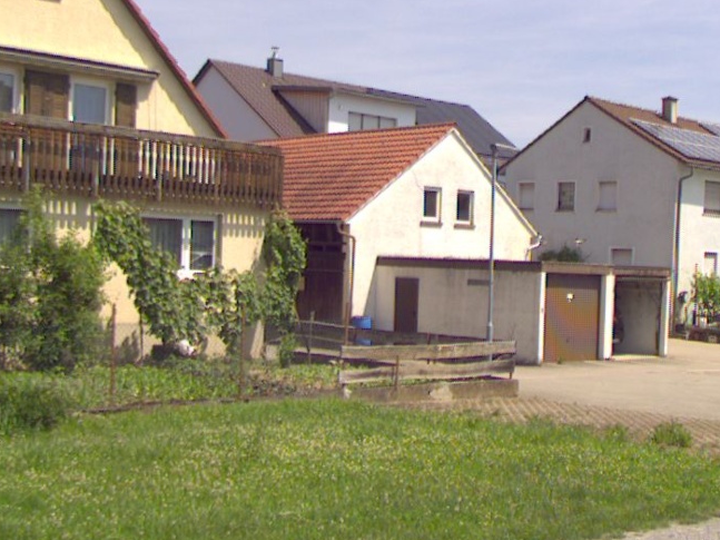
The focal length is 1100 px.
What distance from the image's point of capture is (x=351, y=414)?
13627mm

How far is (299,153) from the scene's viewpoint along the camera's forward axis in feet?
123

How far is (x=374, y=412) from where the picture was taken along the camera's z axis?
1412cm

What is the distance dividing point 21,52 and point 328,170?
1368 centimetres

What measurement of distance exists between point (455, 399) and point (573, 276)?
1155cm

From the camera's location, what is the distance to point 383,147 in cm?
3427

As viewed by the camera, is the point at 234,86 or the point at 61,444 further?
the point at 234,86

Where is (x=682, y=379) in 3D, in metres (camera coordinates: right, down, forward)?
(7.07, 2.29, 24.05)

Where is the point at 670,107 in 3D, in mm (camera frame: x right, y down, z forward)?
(13552, -6802, 48011)

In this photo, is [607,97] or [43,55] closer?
[43,55]

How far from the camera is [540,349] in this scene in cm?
2746

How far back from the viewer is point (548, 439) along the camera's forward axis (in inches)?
485

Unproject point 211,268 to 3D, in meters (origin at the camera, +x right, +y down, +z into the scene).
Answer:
(-3.00, -0.02, 22.50)

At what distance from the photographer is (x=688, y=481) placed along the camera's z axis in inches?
400

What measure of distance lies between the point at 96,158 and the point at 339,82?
3256cm

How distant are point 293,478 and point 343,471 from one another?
47cm

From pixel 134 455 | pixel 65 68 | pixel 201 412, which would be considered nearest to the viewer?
pixel 134 455

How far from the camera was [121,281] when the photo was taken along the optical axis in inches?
868

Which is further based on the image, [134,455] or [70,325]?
[70,325]

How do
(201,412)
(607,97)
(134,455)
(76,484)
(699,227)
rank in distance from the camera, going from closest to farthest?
(76,484) → (134,455) → (201,412) → (699,227) → (607,97)

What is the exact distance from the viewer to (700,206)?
143ft

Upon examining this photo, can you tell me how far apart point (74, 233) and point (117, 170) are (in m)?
1.45

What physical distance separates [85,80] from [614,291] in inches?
575
